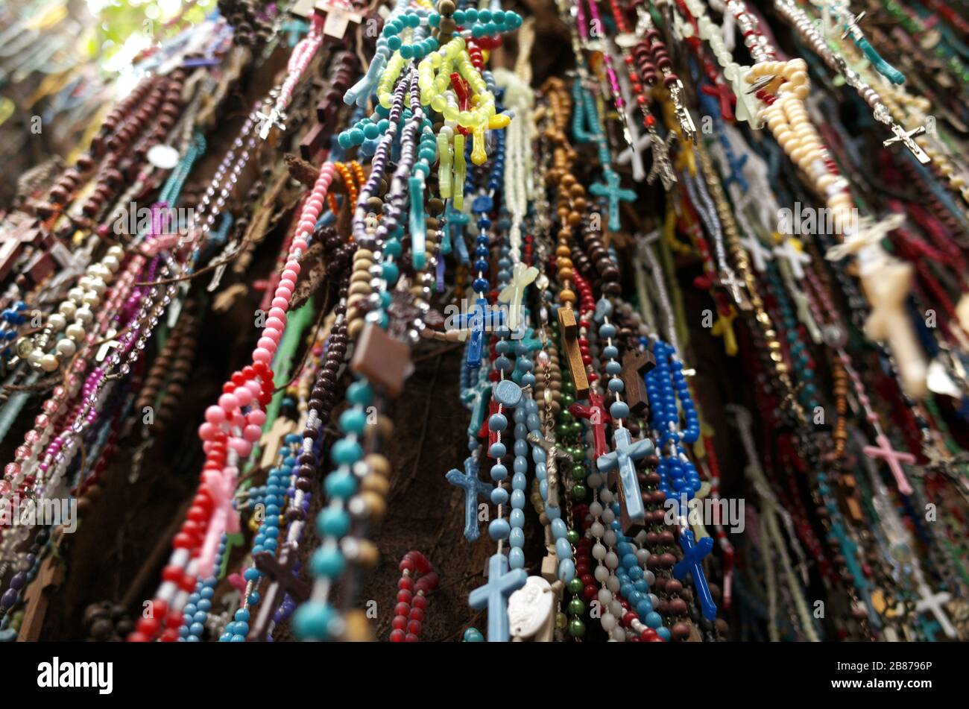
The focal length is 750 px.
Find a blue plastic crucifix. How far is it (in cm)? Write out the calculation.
Pixel: (627, 469)
Opposite edges: (621, 428), (635, 521)
Size in pixels = √((635 − 621)² + (521 − 428)²) = 94 px
Physical size ≈ 3.9 cm
Depth = focal length × physical size ÷ size in pixels = 750 × 3.9 ÷ 94 = 31.1 cm
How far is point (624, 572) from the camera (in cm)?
32.1
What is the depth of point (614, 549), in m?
0.328
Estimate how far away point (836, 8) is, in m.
0.397
